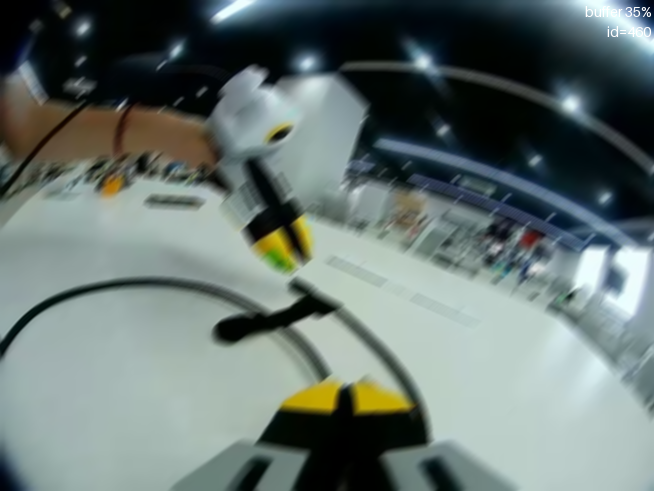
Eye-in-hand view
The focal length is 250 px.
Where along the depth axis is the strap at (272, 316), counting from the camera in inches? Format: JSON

{"answer_in": 7.7}

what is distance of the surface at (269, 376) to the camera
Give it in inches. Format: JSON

{"answer_in": 5.1}

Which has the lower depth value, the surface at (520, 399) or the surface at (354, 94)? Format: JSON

{"answer": "surface at (520, 399)"}

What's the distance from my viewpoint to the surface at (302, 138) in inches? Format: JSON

{"answer_in": 110.9}

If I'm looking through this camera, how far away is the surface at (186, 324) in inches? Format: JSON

{"answer_in": 5.9}

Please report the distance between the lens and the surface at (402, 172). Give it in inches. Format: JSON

{"answer_in": 212.1}

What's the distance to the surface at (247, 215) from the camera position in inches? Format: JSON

{"answer_in": 8.7}

